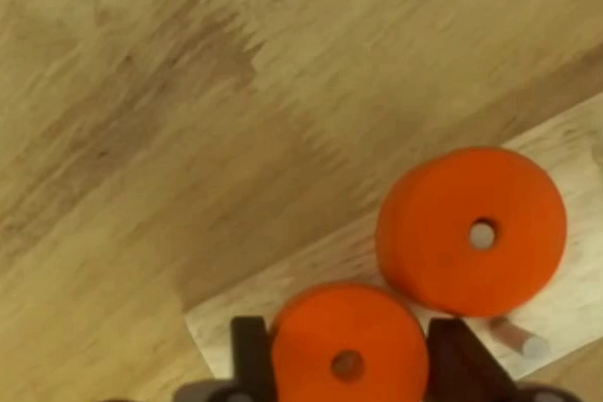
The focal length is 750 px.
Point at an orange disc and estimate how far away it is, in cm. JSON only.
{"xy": [473, 211], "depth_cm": 16.0}
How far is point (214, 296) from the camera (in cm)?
19.3
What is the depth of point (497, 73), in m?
0.19
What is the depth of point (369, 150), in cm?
18.9
